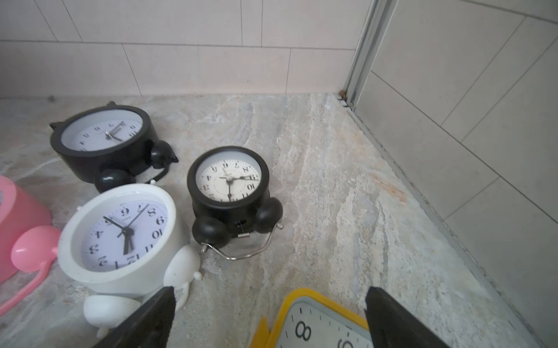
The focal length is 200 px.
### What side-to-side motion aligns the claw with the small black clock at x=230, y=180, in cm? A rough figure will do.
Close to 4 centimeters left.

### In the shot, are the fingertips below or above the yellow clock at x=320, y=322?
In the shot, the fingertips are above the yellow clock at x=320, y=322.

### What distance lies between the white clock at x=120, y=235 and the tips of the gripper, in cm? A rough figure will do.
The white clock at x=120, y=235 is 15 centimeters away.

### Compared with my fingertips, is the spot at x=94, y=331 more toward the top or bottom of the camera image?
The spot at x=94, y=331 is closer to the bottom edge than the fingertips.

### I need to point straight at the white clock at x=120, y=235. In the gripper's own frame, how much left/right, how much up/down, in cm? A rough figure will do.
To center the white clock at x=120, y=235 on the tool axis, the gripper moves 13 centimeters left and 2 centimeters down.

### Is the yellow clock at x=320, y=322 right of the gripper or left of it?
The yellow clock at x=320, y=322? right.

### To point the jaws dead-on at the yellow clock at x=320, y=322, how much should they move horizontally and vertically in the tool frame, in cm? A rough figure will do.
The gripper should go 4 centimeters right and 8 centimeters down.

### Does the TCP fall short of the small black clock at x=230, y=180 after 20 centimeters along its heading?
Nope

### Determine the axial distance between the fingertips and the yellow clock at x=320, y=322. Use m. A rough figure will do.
Estimated 0.03 meters.

